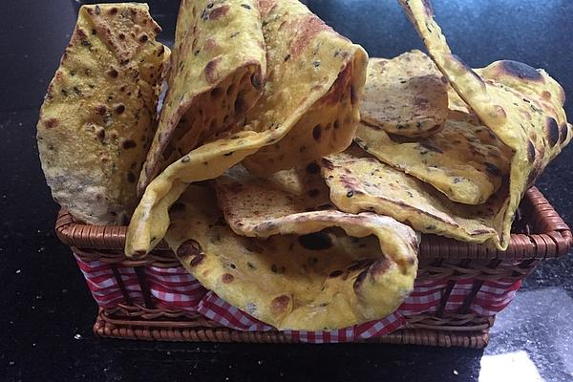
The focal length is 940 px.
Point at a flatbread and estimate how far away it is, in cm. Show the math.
Position in the image: (293, 256)
Opposite edges: (169, 229), (412, 285)
Size in the image = √((412 − 169)² + (285 − 229)²) = 249 px
True size ≈ 13.0 cm
Depth = focal length × true size ÷ size in the image = 940 × 13.0 ÷ 249 = 49.1 cm
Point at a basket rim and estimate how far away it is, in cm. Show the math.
Position in the image: (430, 244)
Opposite edges: (59, 237), (571, 237)
Size in the image = 571 − 59 = 512 px
True size ≈ 27.6 cm
Depth = focal length × true size ÷ size in the image = 940 × 27.6 ÷ 512 = 50.7 cm
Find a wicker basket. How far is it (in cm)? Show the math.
Position in the image: (418, 328)
Opposite edges: (101, 309), (567, 248)
Size in the image = √((567 − 101)² + (309 − 248)²) = 470 px
True size ≈ 26.5 cm
Depth = focal length × true size ÷ size in the image = 940 × 26.5 ÷ 470 = 53.0 cm
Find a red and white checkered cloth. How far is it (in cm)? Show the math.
Position in the image: (232, 317)
Opposite edges: (91, 290), (499, 309)
Size in the image = √((499 − 91)² + (309 − 290)²) = 408 px
True size ≈ 23.4 cm
Depth = focal length × true size ÷ size in the image = 940 × 23.4 ÷ 408 = 53.9 cm
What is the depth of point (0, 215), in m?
0.676
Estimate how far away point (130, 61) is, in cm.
53.3
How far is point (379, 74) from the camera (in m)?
0.614
